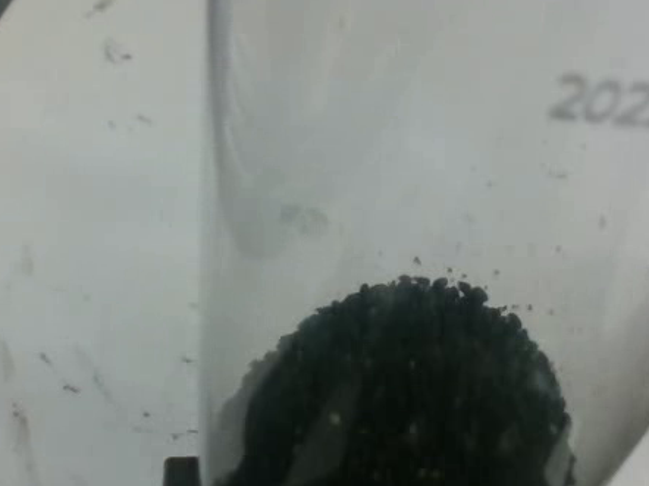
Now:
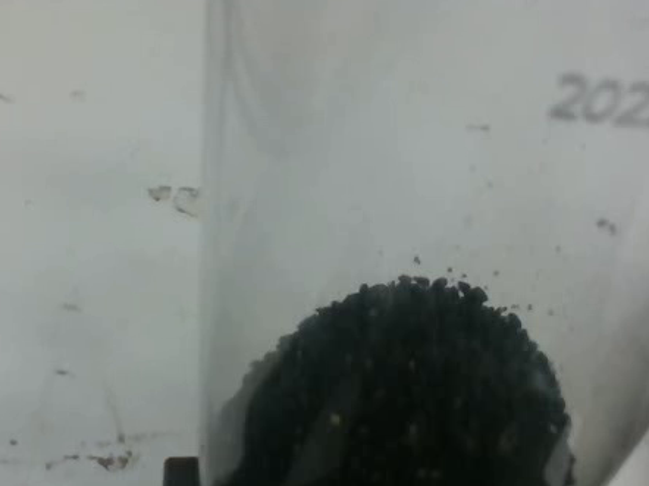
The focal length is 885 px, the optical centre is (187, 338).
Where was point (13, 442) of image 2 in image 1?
[146, 414]
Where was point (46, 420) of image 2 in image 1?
[172, 399]
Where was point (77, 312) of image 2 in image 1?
[200, 311]
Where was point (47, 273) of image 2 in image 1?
[176, 276]
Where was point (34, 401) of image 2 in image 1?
[163, 383]
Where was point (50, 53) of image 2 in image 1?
[185, 81]
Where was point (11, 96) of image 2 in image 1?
[149, 118]
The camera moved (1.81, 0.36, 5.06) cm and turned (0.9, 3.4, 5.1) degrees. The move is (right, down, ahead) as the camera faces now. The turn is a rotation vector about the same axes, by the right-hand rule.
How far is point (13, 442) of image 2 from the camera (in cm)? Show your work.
Same point in image 1: (146, 414)
Lens distortion: small
Without the rotation = (146, 414) rotated by (-0.9, -3.4, -5.1) degrees = (101, 434)
Parallax in x = 101 - 13 = 88 px
Pixels from centre = 101 - 187 = -86 px
Depth = (focal length * move right - pixels from centre * move ahead) / parallax = (885 * 1.81 - (-86) * 5.06) / 88 = (1601.85 - (-435.16)) / 88 = 2037.01 / 88 = 23.1 cm
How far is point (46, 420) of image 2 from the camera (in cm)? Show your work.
Same point in image 1: (172, 399)
Lens distortion: small
Without the rotation = (172, 399) rotated by (-0.9, -3.4, -5.1) degrees = (126, 417)
Parallax in x = 126 - 46 = 80 px
Pixels from centre = 126 - 187 = -61 px
Depth = (focal length * move right - pixels from centre * move ahead) / parallax = (885 * 1.81 - (-61) * 5.06) / 80 = (1601.85 - (-308.66)) / 80 = 1910.51 / 80 = 23.9 cm
